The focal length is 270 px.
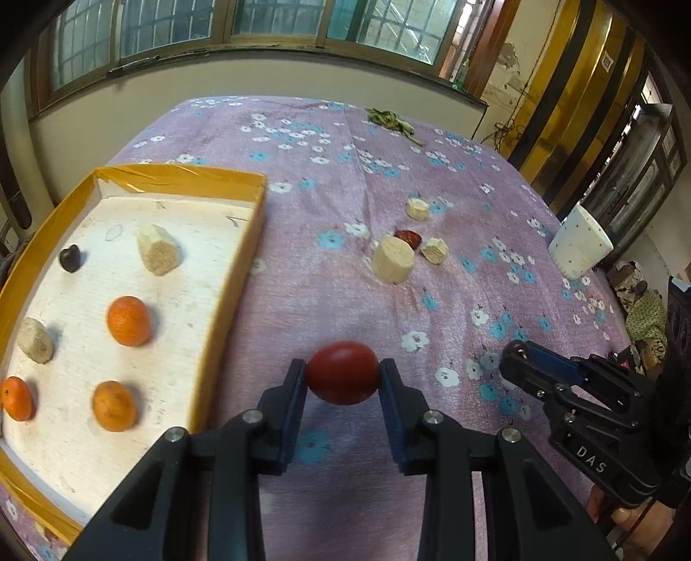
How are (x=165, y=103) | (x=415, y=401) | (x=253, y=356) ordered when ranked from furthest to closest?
(x=165, y=103), (x=253, y=356), (x=415, y=401)

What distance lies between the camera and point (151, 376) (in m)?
0.137

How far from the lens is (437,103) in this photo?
1011mm

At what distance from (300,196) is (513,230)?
32.8cm

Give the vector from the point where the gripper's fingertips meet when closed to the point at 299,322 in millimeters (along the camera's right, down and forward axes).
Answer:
(-30, -17, 57)

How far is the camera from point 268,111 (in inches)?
15.58

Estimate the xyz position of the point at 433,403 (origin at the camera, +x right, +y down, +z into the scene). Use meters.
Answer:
(0.066, 0.076, 0.170)

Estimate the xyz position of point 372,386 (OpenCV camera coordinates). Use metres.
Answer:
(0.014, 0.038, 0.110)

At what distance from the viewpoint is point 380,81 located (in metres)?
0.917

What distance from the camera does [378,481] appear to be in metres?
0.135

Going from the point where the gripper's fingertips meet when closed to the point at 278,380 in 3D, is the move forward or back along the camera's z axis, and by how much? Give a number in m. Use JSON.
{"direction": "forward", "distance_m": 0.030}

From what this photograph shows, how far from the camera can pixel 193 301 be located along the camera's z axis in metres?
0.176

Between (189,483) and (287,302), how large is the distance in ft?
0.496

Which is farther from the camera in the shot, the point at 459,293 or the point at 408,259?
the point at 459,293

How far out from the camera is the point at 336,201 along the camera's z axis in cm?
27.2

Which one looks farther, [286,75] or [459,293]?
[286,75]

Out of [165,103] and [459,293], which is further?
[165,103]

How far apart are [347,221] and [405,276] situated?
80 mm

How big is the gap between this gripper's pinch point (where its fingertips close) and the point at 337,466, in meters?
0.068

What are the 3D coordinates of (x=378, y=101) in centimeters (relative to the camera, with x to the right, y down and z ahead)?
(17.9, -93.3, 100.2)

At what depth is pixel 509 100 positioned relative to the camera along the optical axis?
0.932 meters

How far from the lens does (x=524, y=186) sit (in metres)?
0.502

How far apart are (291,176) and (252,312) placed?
191mm

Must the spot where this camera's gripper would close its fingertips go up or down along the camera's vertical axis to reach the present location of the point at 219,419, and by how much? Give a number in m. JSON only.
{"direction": "down", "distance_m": 0.039}

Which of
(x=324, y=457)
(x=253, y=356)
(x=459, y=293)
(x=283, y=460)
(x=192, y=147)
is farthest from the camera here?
(x=192, y=147)

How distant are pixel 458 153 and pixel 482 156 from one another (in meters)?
0.110

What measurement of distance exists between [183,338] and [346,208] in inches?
7.80
